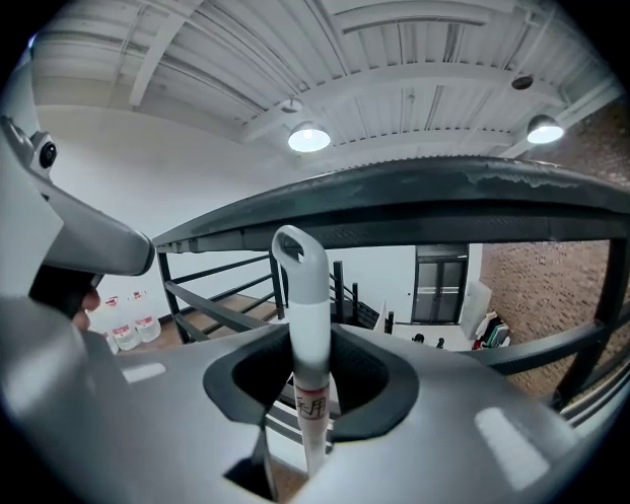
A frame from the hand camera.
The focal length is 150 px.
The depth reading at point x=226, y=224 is 0.21 m.
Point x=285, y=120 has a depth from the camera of 1.90 m.
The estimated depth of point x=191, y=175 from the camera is 1.62 m.
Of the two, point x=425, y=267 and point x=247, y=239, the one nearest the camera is point x=247, y=239.
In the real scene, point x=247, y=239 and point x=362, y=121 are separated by 3.51 m, point to point.
